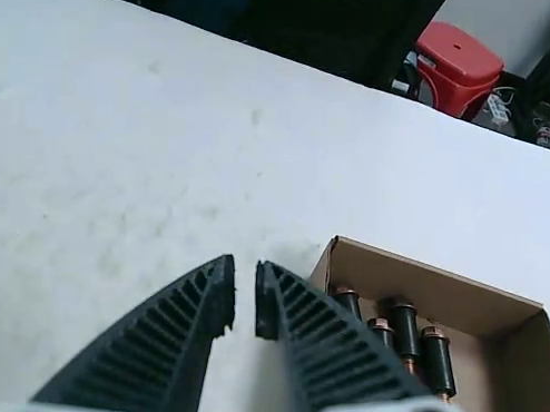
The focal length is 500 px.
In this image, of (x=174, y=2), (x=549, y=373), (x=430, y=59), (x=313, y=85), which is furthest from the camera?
(x=430, y=59)

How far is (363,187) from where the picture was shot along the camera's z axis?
436mm

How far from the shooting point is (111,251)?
1.076 feet

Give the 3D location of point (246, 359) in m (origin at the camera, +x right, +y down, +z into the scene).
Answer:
(-0.017, 0.093, 0.310)

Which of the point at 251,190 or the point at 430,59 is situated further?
the point at 430,59

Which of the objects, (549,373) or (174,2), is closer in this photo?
(549,373)

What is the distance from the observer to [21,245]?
31.2 cm

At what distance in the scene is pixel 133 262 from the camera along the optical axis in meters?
0.33

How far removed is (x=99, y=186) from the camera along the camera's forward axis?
1.171 feet

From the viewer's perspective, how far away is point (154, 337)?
0.10 metres

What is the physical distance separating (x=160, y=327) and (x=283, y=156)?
0.34 meters

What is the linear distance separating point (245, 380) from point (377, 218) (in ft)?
0.59

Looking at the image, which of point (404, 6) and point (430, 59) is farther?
point (430, 59)

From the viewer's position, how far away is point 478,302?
0.36m

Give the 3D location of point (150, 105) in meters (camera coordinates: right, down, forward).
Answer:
(-0.106, -0.086, 0.425)

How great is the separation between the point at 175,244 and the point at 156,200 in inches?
1.54

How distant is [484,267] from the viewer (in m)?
0.42

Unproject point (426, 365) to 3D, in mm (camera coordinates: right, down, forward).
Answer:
(101, 107, 342)

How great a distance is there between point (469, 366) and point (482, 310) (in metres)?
0.04

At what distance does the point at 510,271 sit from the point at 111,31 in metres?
0.42

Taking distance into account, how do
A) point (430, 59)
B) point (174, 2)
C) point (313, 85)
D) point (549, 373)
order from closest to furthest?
1. point (549, 373)
2. point (313, 85)
3. point (174, 2)
4. point (430, 59)

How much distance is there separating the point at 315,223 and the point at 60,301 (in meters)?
0.19

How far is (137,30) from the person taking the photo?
0.49 metres
